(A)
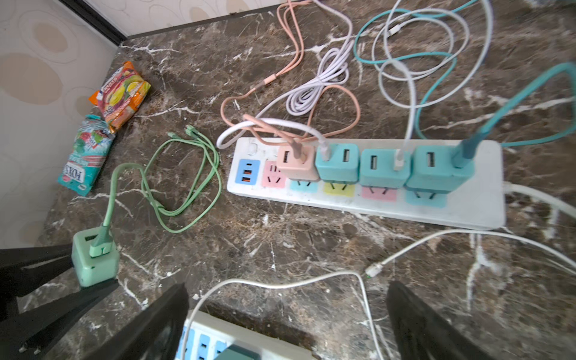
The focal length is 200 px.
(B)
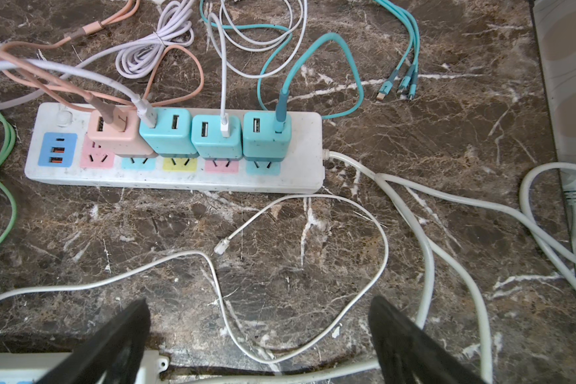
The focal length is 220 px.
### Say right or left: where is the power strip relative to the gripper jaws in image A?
right

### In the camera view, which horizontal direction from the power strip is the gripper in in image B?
right

